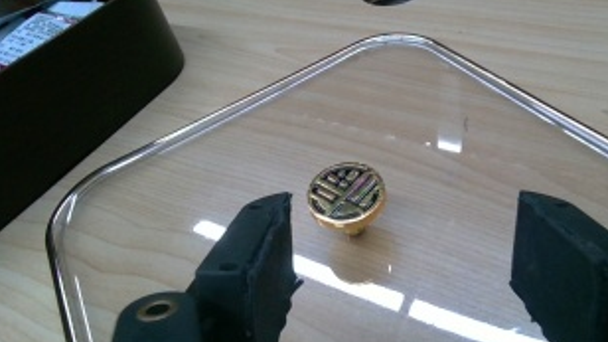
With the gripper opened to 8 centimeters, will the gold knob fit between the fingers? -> Yes
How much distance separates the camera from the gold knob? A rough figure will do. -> 18 centimeters
